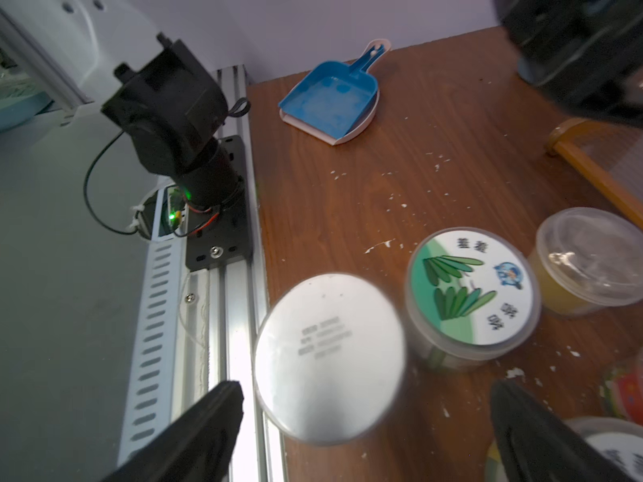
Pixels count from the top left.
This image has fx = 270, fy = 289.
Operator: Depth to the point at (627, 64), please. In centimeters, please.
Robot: 7.7 cm
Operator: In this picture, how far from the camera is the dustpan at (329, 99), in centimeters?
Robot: 43.7 cm
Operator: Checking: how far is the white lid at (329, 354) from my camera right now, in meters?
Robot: 0.145 m
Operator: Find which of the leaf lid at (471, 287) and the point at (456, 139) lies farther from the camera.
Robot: the point at (456, 139)
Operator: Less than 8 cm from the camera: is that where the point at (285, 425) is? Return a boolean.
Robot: false
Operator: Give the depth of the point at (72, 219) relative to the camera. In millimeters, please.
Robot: 395 mm
